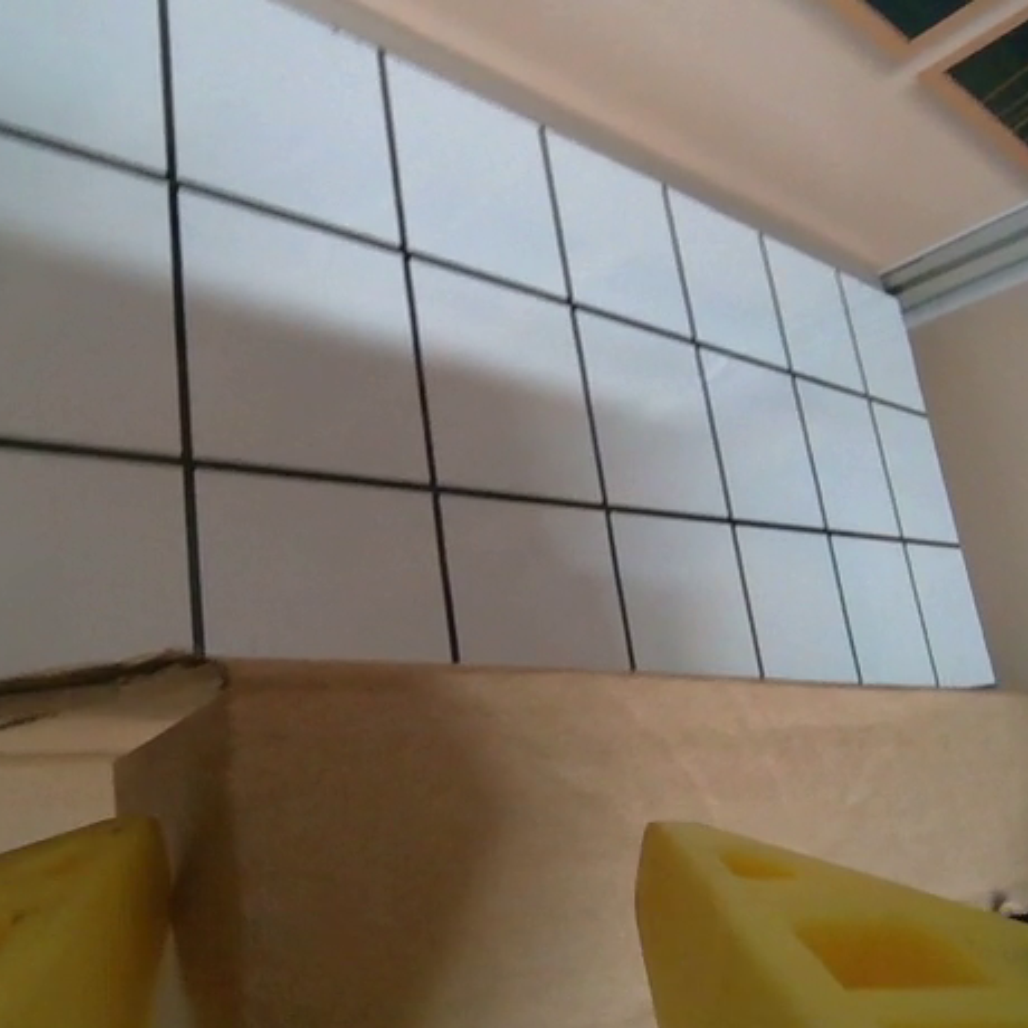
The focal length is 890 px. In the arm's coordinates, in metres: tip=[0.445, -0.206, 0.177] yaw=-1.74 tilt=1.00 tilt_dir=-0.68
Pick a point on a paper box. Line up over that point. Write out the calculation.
Paper box: at (573, 827)
Where the gripper would land: (402, 863)
Error right in the image ~ 0.024 m
Error up in the image ~ 0.004 m
Image right, in the arm's axes = (cos(yaw), sin(yaw)) = (cos(-1.74), sin(-1.74)) = (-0.168, -0.986)
Image up, in the arm's axes = (-sin(yaw), cos(yaw)) = (0.986, -0.168)
Move = error right * image right + error up * image up = 0.024 * (-0.168, -0.986) + 0.004 * (0.986, -0.168) = (0.000, -0.024) m
Target = tip + move = (0.445, -0.206) + (0.000, -0.024) = (0.445, -0.230) m
Length of the move = sqrt(0.000**2 + (-0.024)**2) = 0.024 m
Lined up before moving (within 0.02 m)? 0.024 >= 0.02, so no
